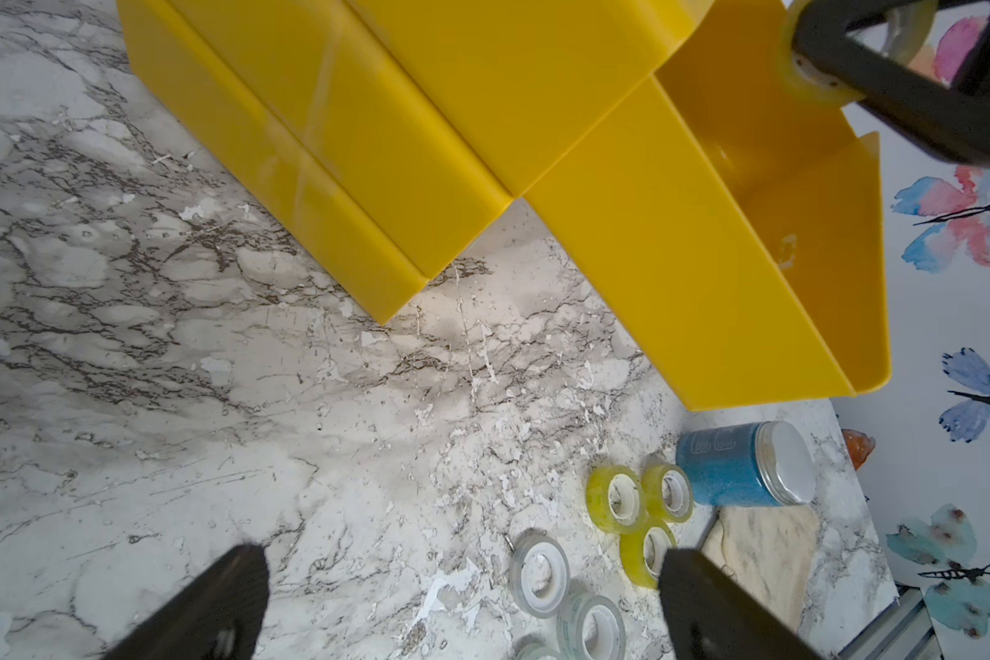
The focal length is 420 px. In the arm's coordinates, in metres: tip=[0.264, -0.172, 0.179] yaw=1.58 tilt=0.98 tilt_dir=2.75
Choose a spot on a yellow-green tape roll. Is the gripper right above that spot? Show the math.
Yellow-green tape roll: at (614, 486)
Going straight down, the gripper lands at: (306, 538)
Offset right in the picture ≈ 0.239 m
Offset up in the picture ≈ 0.032 m
Picture right, in the arm's axes = (cos(yaw), sin(yaw)) = (cos(1.58), sin(1.58)) = (-0.009, 1.000)
Picture up, in the arm's axes = (-sin(yaw), cos(yaw)) = (-1.000, -0.009)
Move = offset right * picture right + offset up * picture up = 0.239 * (-0.009, 1.000) + 0.032 * (-1.000, -0.009) = (-0.034, 0.239) m
Target = tip + move = (0.264, -0.172) + (-0.034, 0.239) = (0.230, 0.067) m
Length of the move = sqrt((-0.034)^2 + 0.239^2) = 0.241 m
Lined up (within 0.02 m)? 0.241 >= 0.02, so no
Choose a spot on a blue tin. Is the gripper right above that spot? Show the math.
Blue tin: at (747, 466)
Going straight down, the gripper lands at: (306, 538)
Offset right in the picture ≈ 0.326 m
Offset up in the picture ≈ 0.046 m
Picture right, in the arm's axes = (cos(yaw), sin(yaw)) = (cos(1.58), sin(1.58)) = (-0.009, 1.000)
Picture up, in the arm's axes = (-sin(yaw), cos(yaw)) = (-1.000, -0.009)
Move = offset right * picture right + offset up * picture up = 0.326 * (-0.009, 1.000) + 0.046 * (-1.000, -0.009) = (-0.049, 0.326) m
Target = tip + move = (0.264, -0.172) + (-0.049, 0.326) = (0.215, 0.154) m
Length of the move = sqrt((-0.049)^2 + 0.326^2) = 0.330 m
Lined up (within 0.02 m)? 0.330 >= 0.02, so no
